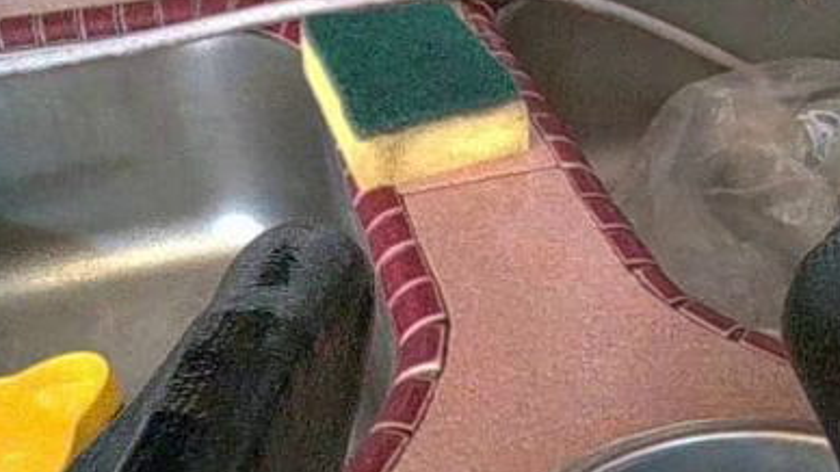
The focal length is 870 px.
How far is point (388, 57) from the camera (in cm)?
34.7
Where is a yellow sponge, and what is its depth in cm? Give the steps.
Pixel: (418, 102)
Opposite edges: (322, 109), (500, 65)
Size in the image = √((500 − 322)² + (109 − 65)²) = 183 px
Actual size ≈ 7.2 cm
Depth = focal length × actual size / size in the image = 870 × 7.2 / 183 = 34.2 cm
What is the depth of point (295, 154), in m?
0.446
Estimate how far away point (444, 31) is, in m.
0.360
